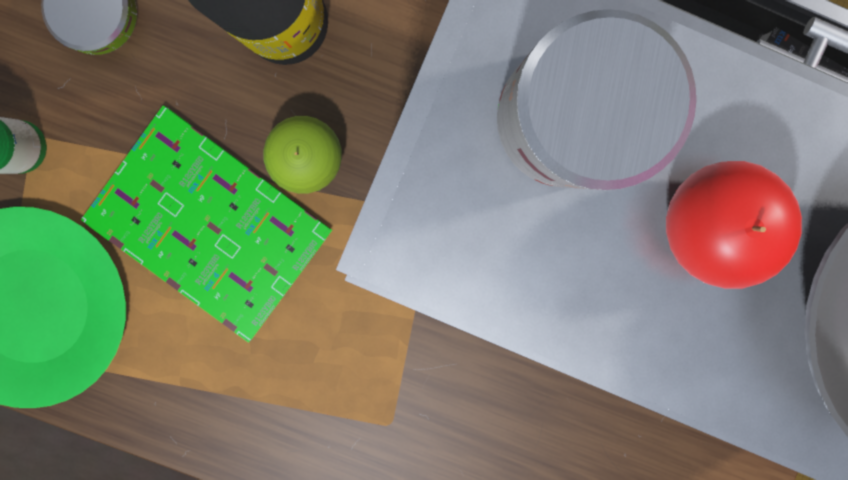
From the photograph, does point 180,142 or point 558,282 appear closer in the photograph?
point 558,282

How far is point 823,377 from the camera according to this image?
1.443 ft

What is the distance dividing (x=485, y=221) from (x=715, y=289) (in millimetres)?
131

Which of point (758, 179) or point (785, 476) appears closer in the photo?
point (758, 179)

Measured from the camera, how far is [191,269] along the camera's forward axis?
874 mm

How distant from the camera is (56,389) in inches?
34.60

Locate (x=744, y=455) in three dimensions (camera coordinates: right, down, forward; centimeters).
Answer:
(33.7, 22.7, 89.8)

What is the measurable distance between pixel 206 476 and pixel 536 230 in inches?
23.00

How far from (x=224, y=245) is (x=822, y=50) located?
1.926 feet

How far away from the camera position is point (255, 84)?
0.871m

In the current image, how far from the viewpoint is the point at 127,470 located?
145.6cm

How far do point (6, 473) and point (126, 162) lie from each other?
0.697 m

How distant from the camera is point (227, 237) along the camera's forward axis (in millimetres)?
872

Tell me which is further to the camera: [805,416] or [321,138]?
[321,138]

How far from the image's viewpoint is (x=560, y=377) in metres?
0.892

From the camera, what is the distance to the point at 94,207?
0.870m

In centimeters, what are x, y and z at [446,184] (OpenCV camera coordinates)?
(1.2, -3.0, 46.1)
